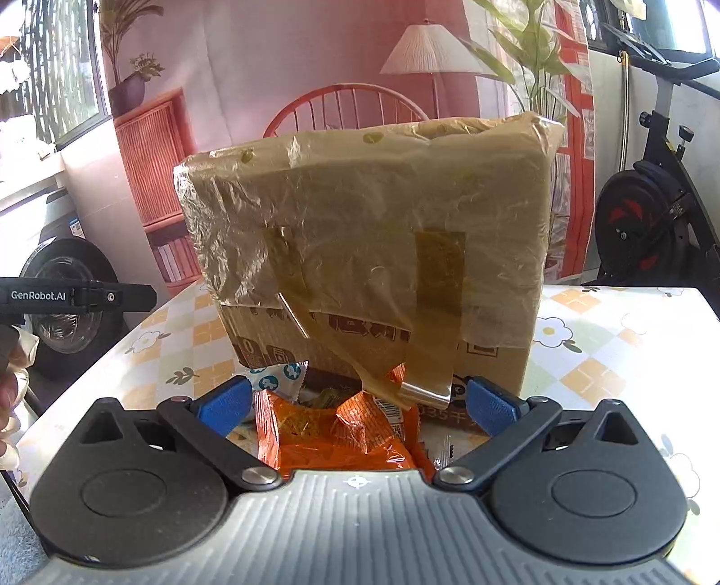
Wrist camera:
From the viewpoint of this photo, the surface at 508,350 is 190mm away.
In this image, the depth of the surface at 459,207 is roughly 159mm.
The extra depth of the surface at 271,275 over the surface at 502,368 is 48mm.
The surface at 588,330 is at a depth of 314mm.
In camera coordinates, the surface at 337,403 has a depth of 281mm.
